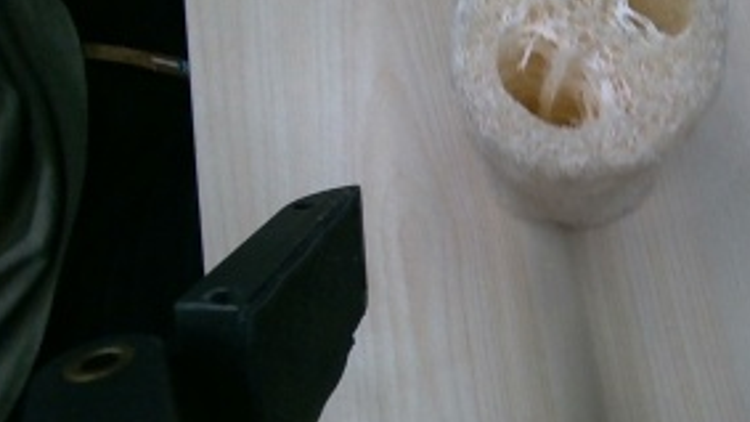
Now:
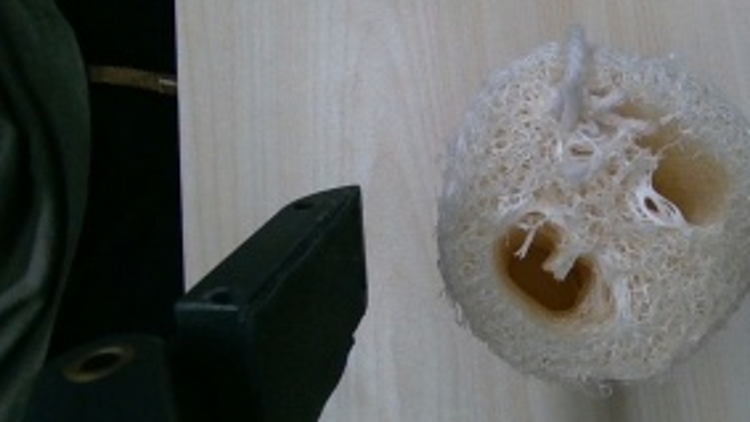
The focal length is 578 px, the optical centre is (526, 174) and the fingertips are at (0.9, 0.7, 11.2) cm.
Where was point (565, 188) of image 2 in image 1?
[555, 4]
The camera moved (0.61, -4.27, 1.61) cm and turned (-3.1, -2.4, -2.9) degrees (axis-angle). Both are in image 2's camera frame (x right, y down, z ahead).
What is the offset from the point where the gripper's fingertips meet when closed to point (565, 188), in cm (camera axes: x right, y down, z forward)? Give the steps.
Same point in image 1: (555, 4)
Lens distortion: small
Corrected for the turn = (555, 4) rotated by (3.1, 2.4, 2.9) degrees = (590, -29)
Disparity in y = -29 − 188 = -217 px
Pixels from centre = -29 − 174 = -203 px
Depth = (focal length × move down − pixels from centre × move ahead) ÷ disparity = (578 × (-4.27) − (-203) × 1.61) ÷ (-217) = (-2468.06 − (-326.83)) ÷ (-217) = -2141.23 ÷ (-217) = 9.9 cm
Right of the camera = (x − centre x) × depth ÷ focal length = (565 − 526) × 9.9 ÷ 578 = 0.7 cm
Down from the camera = (y − centre y) × depth ÷ focal length = (188 − 174) × 9.9 ÷ 578 = 0.2 cm
From the fingertips = (right, down, depth) − fingertips = (0.7, 0.2, 9.9) − (0.9, 0.7, 11.2) = (-0.2, -0.5, -1.3) cm
Would closing now pinch that exact spot? yes
